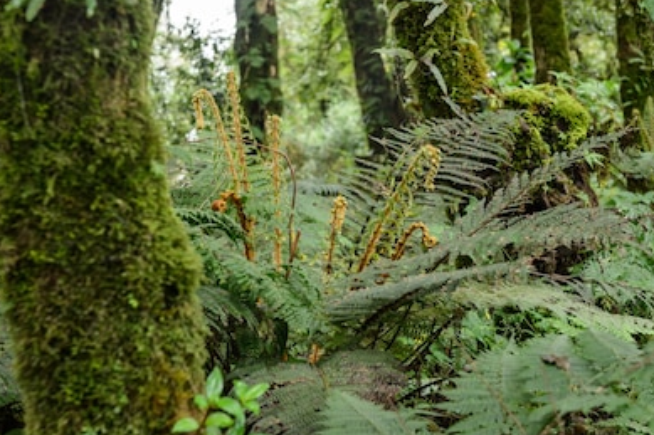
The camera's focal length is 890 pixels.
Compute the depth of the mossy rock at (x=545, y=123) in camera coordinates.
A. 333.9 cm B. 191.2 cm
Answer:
A
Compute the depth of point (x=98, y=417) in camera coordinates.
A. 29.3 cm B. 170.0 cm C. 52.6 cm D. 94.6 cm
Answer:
B
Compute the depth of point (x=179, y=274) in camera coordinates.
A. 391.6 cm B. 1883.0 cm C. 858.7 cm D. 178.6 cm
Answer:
D
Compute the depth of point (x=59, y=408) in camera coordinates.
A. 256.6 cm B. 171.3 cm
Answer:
B
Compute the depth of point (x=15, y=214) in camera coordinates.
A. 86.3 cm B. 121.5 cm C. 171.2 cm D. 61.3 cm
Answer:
C
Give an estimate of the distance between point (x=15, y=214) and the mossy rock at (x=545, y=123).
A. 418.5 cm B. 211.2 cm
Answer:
B
